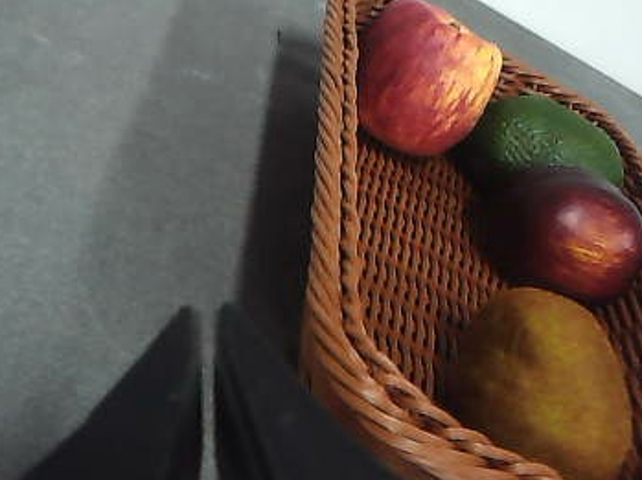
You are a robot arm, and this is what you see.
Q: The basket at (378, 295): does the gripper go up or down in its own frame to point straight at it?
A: down
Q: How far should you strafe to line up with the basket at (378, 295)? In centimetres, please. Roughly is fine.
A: 7 centimetres right
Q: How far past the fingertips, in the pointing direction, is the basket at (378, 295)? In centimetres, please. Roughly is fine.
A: 18 centimetres
